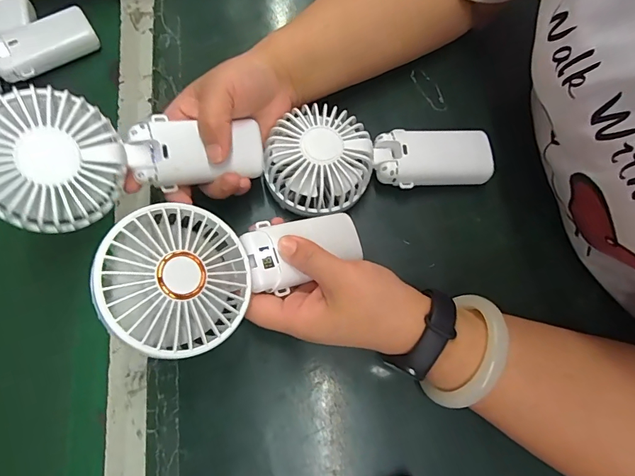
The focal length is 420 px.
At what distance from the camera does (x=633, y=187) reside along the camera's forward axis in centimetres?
22.6

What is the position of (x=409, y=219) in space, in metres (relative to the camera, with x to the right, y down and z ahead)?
(0.078, -0.016, 0.362)

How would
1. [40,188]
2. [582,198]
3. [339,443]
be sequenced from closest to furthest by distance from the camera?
[40,188], [582,198], [339,443]

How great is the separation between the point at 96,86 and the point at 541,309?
1.532ft

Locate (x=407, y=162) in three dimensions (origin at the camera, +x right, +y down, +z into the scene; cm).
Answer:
(7.1, -6.0, 33.8)

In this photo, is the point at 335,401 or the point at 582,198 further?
the point at 335,401

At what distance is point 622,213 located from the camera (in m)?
0.236

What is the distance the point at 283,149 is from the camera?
1.052 feet

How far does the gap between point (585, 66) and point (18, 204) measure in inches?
13.02

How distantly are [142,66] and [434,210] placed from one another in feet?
1.000

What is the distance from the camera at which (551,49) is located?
26.0 centimetres

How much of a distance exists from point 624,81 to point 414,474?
0.276 metres

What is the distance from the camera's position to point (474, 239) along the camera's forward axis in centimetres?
35.8

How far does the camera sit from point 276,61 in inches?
12.46

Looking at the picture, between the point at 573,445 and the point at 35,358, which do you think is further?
the point at 35,358

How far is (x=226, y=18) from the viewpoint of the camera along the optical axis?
41.4cm

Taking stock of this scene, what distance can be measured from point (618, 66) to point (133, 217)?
27.1 centimetres

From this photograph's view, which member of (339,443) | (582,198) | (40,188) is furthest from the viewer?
(339,443)

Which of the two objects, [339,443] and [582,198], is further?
[339,443]

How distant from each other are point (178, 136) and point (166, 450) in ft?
0.726

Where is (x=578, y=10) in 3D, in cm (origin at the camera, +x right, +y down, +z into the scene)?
(14.4, -12.6, 23.9)

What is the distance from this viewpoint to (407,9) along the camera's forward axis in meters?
0.349

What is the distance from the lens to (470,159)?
0.351 metres
